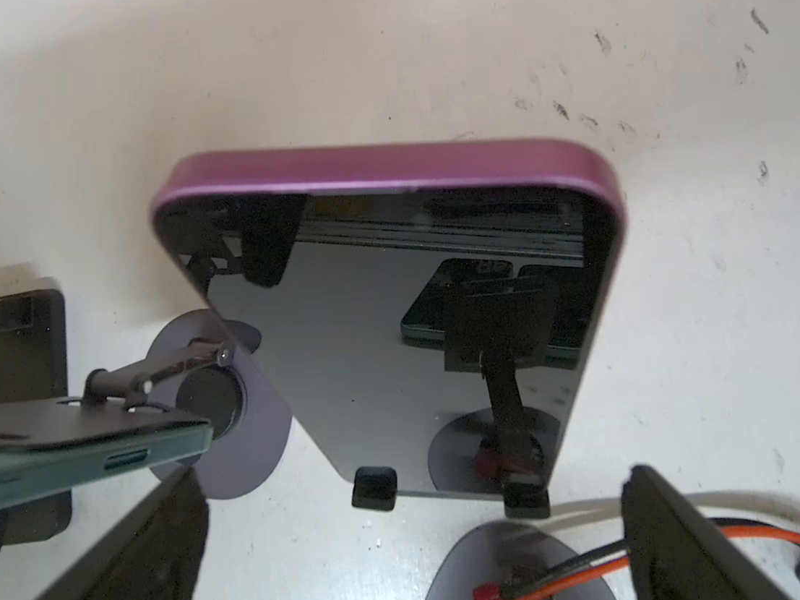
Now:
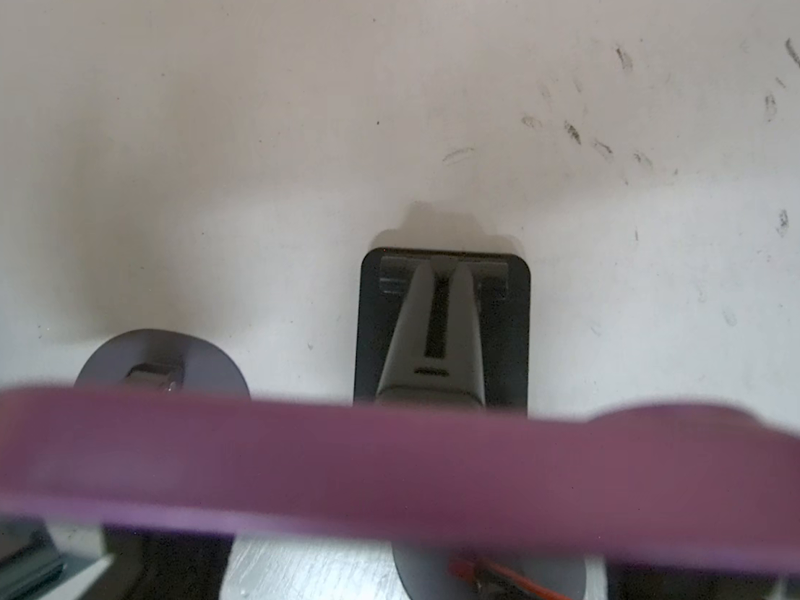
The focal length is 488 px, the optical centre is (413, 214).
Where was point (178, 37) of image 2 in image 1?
[219, 63]
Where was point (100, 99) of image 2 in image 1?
[158, 120]
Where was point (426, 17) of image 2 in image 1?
[425, 25]
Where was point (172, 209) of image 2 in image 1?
hidden
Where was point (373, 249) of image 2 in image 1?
hidden
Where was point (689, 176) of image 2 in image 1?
[671, 139]
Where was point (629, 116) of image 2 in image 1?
[611, 91]
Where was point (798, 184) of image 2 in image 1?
[774, 138]
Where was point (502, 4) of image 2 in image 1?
[491, 7]
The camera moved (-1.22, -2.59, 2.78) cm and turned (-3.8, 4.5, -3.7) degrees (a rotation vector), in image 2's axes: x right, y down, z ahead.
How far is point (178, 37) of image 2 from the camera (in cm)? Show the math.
In image 1: (219, 63)
Lens distortion: small, but non-square pixels can throw off triangulation
Depth ≈ 22.3 cm
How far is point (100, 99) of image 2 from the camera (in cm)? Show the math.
In image 1: (158, 120)
Lens distortion: small
Without the rotation = (158, 120) rotated by (3.8, -4.5, 3.7) degrees = (110, 62)
Shift in y = 62 - 99 = -37 px
Pixels from centre = 62 - 214 = -152 px
Depth = (focal length × move down - pixels from centre × move ahead) / shift = (488 × (-2.59) - (-152) × 2.78) / (-37) = (-1263.92 - (-422.56)) / (-37) = -841.36 / (-37) = 22.7 cm
